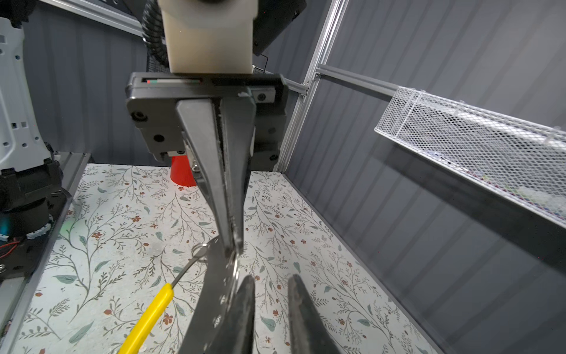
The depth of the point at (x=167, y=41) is 12 centimetres.
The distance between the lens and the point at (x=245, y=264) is 48 centimetres.
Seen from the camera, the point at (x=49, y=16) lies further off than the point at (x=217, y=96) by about 36 centimetres.
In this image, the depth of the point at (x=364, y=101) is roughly 67 centimetres.
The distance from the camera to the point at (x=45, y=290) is 31 centimetres.
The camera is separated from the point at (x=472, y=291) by 44 centimetres.
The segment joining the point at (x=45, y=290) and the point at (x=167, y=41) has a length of 44 centimetres.
